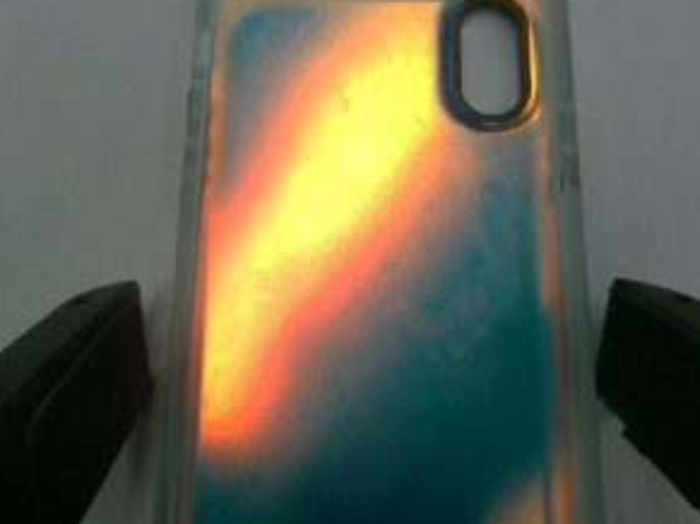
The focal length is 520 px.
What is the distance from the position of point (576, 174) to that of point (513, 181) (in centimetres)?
1.4

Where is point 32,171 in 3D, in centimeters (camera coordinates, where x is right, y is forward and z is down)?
(-6.8, 10.8, -1.9)

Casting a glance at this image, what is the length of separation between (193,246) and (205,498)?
0.049m

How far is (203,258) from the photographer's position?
106 millimetres

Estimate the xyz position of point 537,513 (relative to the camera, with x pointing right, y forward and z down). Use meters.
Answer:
(0.035, 0.099, 0.047)

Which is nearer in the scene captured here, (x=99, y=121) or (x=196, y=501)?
(x=196, y=501)

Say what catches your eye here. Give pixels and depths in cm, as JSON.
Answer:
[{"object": "phone case", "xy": [376, 282], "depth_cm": 10.6}]

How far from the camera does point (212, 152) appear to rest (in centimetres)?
11.1

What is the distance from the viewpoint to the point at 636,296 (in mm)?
81

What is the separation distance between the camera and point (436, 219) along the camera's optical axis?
4.31 inches

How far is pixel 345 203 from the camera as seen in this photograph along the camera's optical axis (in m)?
0.109

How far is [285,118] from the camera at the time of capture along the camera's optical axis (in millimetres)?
113

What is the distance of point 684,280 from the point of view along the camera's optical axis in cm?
11.1

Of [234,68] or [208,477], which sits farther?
[234,68]

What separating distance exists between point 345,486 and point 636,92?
4.14 inches

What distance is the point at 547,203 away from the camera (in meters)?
0.113

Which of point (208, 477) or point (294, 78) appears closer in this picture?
point (208, 477)

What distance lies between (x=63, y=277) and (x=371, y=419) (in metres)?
0.069
